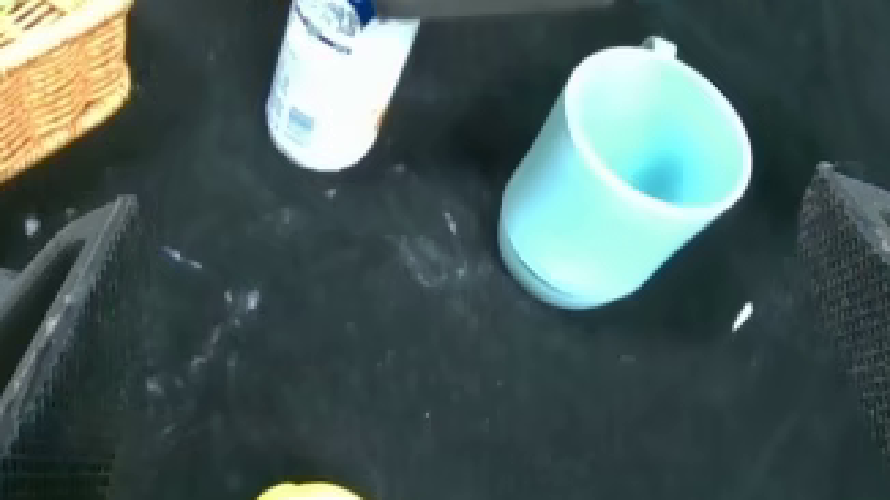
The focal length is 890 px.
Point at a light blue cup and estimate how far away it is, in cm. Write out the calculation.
Location: (672, 132)
Endpoints: (513, 276), (706, 83)
Size in the image = sqrt((706 - 513)**2 + (276 - 83)**2) = 273 px
Real size ~ 11.3 cm
Depth = focal length * real size / size in the image = 890 * 11.3 / 273 = 36.8 cm
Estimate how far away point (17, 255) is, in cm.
33.8
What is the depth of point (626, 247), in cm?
34.8
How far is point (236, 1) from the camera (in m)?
0.44
